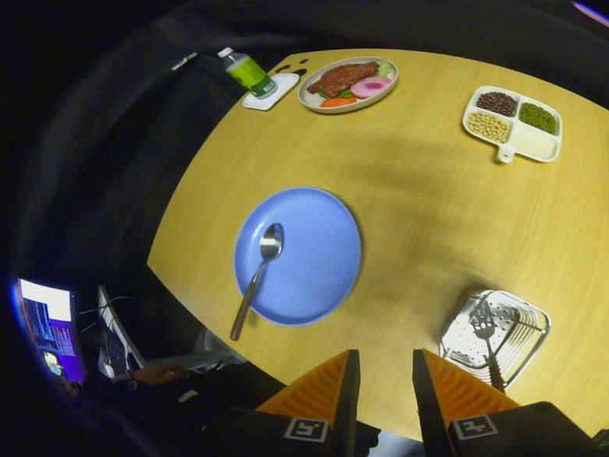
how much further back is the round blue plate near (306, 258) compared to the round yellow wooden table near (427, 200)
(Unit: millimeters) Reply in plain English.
About 53 mm further away.
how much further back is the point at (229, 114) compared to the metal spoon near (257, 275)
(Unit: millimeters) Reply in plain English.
About 250 mm further away.
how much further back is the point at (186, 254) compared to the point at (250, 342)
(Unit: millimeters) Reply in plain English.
About 138 mm further away.
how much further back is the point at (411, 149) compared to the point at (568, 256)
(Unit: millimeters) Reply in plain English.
About 159 mm further away.
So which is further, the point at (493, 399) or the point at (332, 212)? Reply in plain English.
It's the point at (332, 212).
